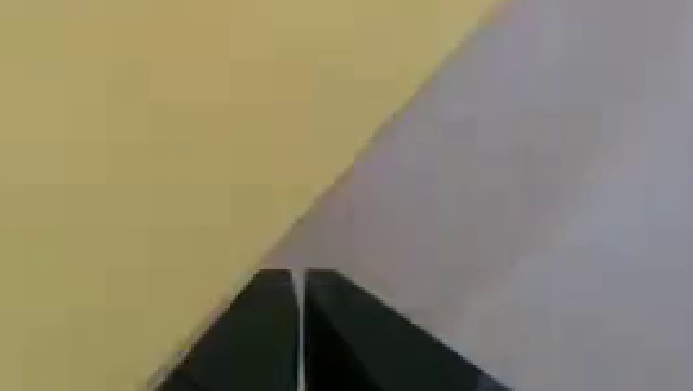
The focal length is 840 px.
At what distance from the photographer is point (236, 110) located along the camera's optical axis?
0.15m

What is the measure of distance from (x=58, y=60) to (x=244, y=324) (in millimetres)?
87

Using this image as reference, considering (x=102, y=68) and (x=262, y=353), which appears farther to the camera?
(x=102, y=68)

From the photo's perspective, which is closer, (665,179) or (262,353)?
(262,353)

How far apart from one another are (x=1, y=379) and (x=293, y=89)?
0.08 meters

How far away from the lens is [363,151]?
6.30 inches

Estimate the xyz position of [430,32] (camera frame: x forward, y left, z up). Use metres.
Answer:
(0.163, -0.015, 0.031)

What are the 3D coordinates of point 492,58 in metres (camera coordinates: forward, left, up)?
(0.166, -0.027, 0.026)

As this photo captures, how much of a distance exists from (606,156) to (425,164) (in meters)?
0.03

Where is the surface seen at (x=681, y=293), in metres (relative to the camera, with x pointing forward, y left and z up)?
(0.169, -0.061, -0.018)

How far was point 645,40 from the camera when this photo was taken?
0.17 m

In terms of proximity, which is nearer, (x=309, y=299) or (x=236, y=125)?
(x=309, y=299)

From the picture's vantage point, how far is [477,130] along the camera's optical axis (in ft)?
0.54

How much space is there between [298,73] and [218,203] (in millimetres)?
29

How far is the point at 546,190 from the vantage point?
16.6cm

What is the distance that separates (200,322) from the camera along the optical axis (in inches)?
5.98

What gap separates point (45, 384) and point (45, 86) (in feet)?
0.18

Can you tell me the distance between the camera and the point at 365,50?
16.1 cm

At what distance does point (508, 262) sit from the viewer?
16.3cm

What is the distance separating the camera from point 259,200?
0.509 ft

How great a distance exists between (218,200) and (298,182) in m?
0.01
